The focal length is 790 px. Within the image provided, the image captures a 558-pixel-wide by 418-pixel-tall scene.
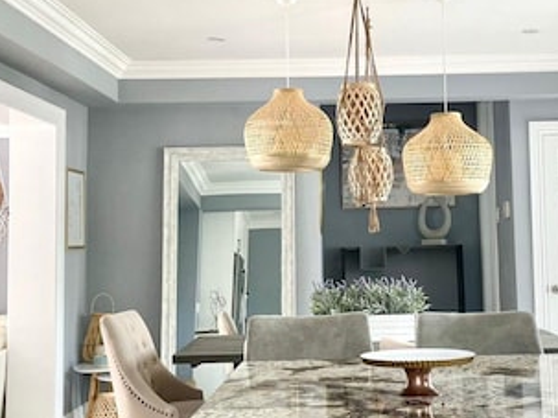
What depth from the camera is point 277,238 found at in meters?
5.96

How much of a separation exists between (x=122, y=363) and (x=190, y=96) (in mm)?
2666

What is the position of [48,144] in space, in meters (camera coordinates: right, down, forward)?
(-1.49, -0.42, 5.36)

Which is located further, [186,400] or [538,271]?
[538,271]

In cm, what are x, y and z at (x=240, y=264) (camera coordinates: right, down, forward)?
(-28, 41, 597)

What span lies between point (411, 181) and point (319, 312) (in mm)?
1570

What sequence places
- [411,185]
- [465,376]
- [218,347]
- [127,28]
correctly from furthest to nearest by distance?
[127,28]
[218,347]
[411,185]
[465,376]

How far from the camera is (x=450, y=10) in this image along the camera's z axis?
172 inches

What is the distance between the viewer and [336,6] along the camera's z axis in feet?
14.1

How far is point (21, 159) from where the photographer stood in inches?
211

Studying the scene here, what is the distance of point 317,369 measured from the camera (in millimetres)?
2696

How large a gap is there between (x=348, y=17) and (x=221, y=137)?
1791mm

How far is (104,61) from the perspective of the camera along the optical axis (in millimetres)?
5367

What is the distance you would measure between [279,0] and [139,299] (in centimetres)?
270

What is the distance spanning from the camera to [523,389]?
7.05 ft

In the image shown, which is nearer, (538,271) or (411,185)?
(411,185)

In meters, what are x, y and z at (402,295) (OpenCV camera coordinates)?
(0.79, 0.56, 5.00)

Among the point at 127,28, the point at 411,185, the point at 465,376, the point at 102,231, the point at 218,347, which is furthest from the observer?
the point at 102,231

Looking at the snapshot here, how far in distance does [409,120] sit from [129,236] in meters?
3.42

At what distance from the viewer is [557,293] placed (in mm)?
5530

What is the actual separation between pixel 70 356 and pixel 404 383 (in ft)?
12.3

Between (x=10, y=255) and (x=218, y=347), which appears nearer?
(x=218, y=347)

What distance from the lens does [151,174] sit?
19.7 ft
